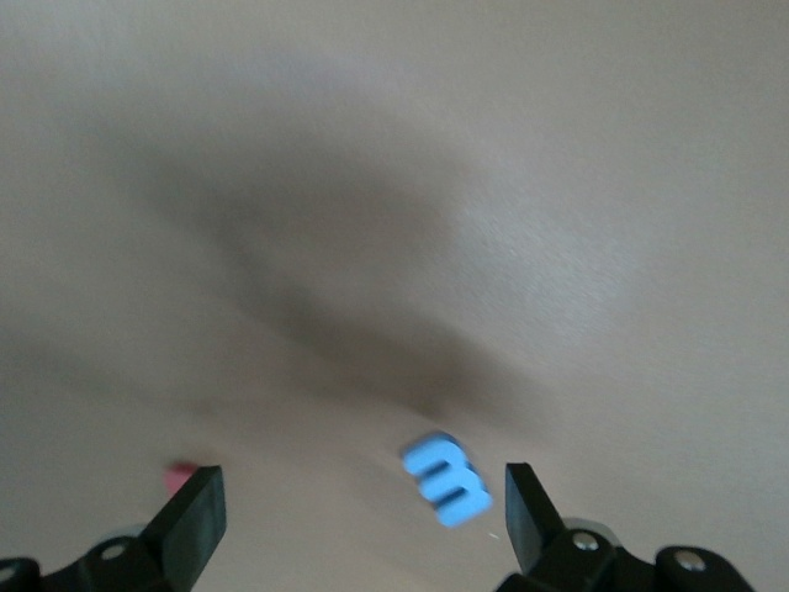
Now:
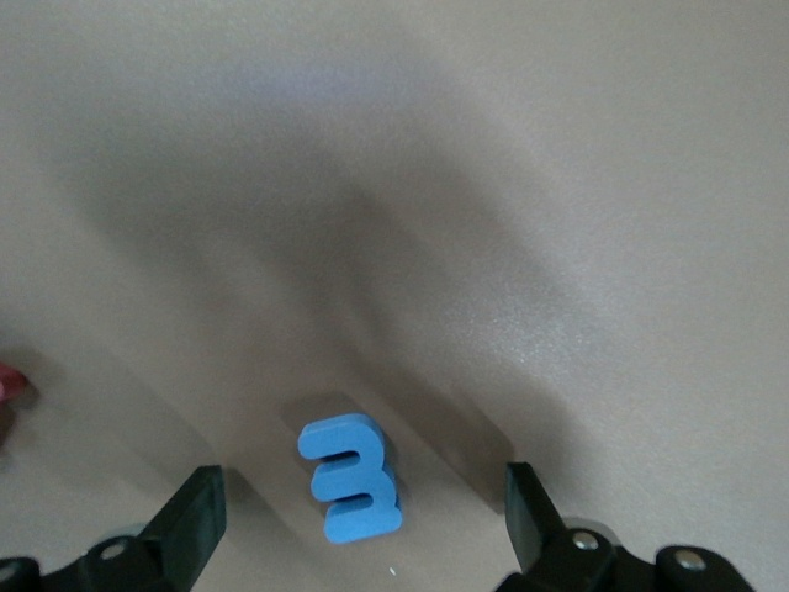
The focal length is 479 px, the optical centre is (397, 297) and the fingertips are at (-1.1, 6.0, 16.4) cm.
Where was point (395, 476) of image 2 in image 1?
[478, 470]
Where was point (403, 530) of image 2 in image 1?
[495, 506]
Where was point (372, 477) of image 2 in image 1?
[462, 476]
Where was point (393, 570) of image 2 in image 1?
[496, 535]
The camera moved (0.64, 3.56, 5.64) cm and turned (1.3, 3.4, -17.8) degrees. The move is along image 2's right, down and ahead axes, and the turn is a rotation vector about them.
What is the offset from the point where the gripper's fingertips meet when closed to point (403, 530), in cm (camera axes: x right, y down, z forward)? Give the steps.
Match in image 1: (495, 506)
Lens distortion: small
Without the rotation = (495, 506) rotated by (-1.3, -3.4, 17.8) degrees = (397, 533)
Parallax in x = 397 - 403 = -6 px, too small to triangulate
Estimated depth: about 14.7 cm
Right of the camera = (x - centre x) * depth / focal length = (403 - 397) * 14.7 / 479 = 0.2 cm
Down from the camera = (y - centre y) * depth / focal length = (530 - 297) * 14.7 / 479 = 7.2 cm
Offset = (right, down, depth) - fingertips = (0.2, 7.2, 14.7) - (-1.1, 6.0, 16.4) = (1.3, 1.2, -1.7) cm
Between the fingers? maybe
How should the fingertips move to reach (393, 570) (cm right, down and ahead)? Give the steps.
Match in image 1: (496, 535)
Lens distortion: small
Without the rotation = (496, 535) rotated by (-1.3, -3.4, 17.8) degrees = (389, 562)
Parallax in y = 562 - 570 = -8 px, too small to triangulate
Estimated depth: about 14.8 cm
Right of the camera = (x - centre x) * depth / focal length = (393 - 397) * 14.8 / 479 = -0.1 cm
Down from the camera = (y - centre y) * depth / focal length = (570 - 297) * 14.8 / 479 = 8.4 cm
Offset = (right, down, depth) - fingertips = (-0.1, 8.4, 14.8) - (-1.1, 6.0, 16.4) = (1.0, 2.4, -1.6) cm
Between the fingers? no
